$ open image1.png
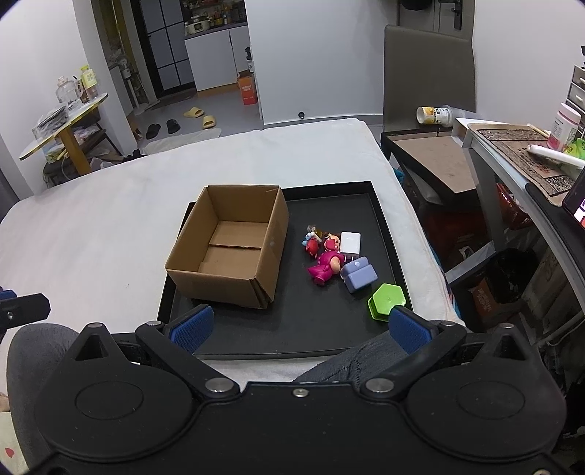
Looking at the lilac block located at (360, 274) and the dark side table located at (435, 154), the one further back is the dark side table.
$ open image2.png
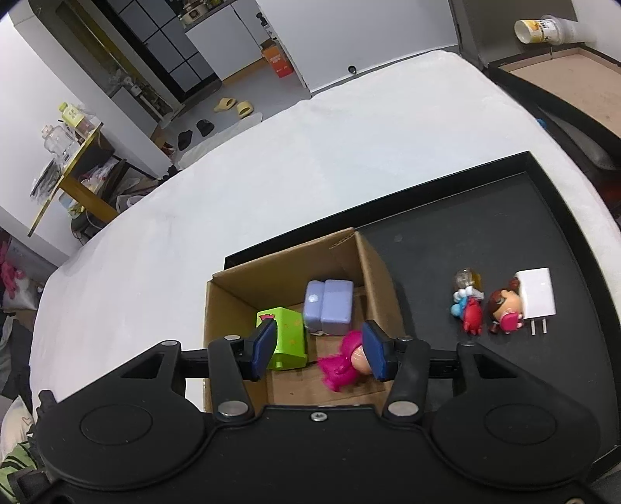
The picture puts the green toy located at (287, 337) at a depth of 9 inches.
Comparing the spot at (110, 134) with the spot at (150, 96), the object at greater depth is the spot at (150, 96).
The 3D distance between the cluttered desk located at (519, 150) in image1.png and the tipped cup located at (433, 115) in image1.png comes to 21 inches.
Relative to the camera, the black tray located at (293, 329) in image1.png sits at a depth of 15 inches.
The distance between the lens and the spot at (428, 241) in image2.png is 11 inches.
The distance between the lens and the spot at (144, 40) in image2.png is 74 inches.
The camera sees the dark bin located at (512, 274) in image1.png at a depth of 22 inches.
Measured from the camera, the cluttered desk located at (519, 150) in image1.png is 11 inches away.
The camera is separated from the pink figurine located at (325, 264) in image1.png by 17 inches.
